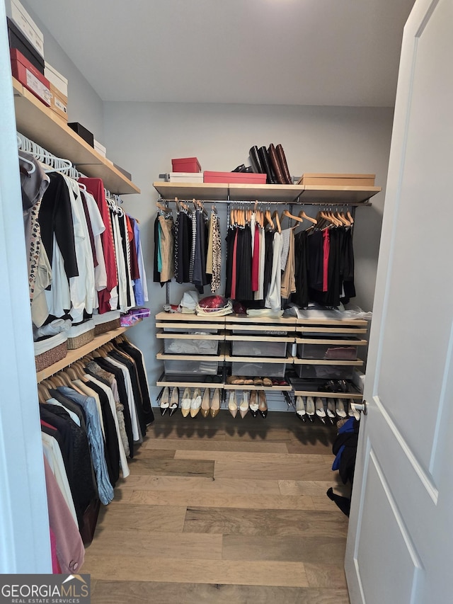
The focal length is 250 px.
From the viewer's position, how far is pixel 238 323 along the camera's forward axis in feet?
6.59

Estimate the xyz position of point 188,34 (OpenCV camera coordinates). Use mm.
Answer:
(-230, -1624, 1517)

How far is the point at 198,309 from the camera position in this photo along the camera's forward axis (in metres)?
2.06

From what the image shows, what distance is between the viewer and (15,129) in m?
0.48

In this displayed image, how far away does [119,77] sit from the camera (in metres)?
1.90

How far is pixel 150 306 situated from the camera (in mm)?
2453

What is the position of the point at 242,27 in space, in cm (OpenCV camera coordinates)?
(9, -161, 146)

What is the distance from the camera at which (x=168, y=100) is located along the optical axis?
7.06 ft

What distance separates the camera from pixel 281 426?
227 centimetres

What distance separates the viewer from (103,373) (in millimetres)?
1616

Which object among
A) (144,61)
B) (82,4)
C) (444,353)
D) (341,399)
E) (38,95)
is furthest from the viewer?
(341,399)

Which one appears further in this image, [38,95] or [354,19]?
[354,19]

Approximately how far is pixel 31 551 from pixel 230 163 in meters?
2.51

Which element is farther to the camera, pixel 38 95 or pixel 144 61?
pixel 144 61

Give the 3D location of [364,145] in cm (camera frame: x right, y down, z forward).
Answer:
(122, -138, 221)

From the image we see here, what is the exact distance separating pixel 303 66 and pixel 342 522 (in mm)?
2931

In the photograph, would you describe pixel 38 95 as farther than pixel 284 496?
No

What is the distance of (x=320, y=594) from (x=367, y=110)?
128 inches

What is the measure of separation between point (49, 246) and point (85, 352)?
2.05 feet

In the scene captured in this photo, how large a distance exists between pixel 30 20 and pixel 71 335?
135 cm

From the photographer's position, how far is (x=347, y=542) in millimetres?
1152

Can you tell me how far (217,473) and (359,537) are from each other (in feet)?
3.19

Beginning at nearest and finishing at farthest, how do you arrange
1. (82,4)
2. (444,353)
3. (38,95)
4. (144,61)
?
(444,353) → (38,95) → (82,4) → (144,61)
